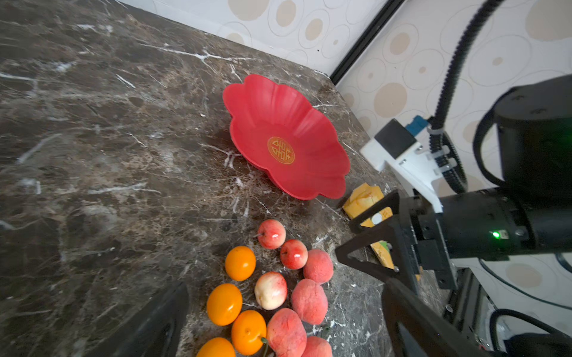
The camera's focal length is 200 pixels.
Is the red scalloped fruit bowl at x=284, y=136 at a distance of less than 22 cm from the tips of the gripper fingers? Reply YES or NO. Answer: NO.
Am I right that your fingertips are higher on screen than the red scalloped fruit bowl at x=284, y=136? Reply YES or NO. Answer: NO.
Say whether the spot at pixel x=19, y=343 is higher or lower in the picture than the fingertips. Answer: Lower.
